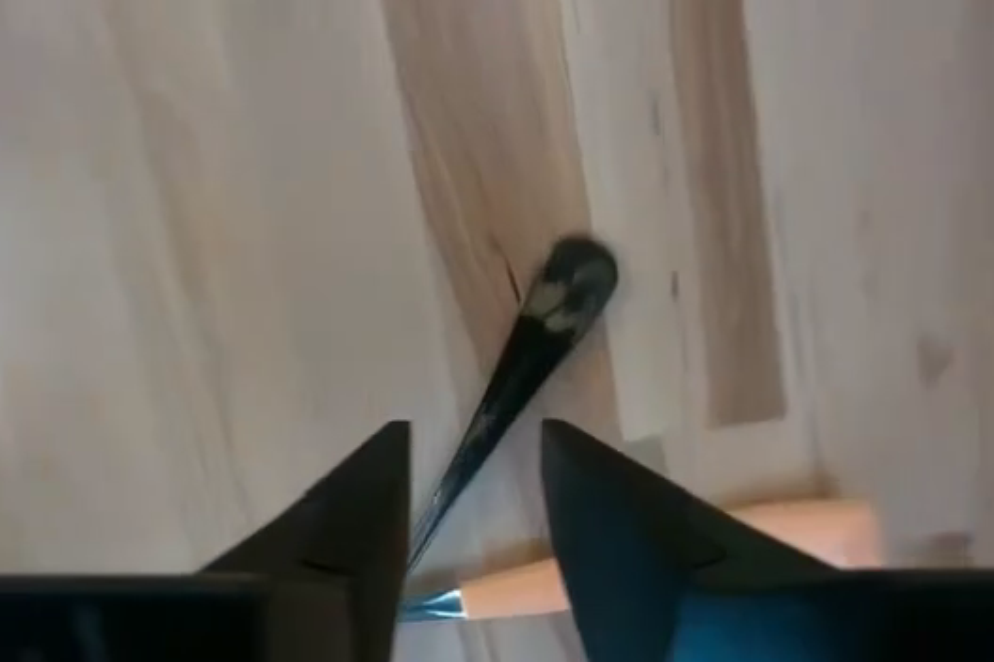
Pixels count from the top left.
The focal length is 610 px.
If the black fork at [520, 367] stays put and the orange fork at [827, 531] is nudged sideways toward it, is the orange fork at [827, 531] nudged right or left? -> left
From the camera's view, if a tape measure were pulled out from the orange fork at [827, 531] to reach the gripper, which way would it extend, right or left? -> left
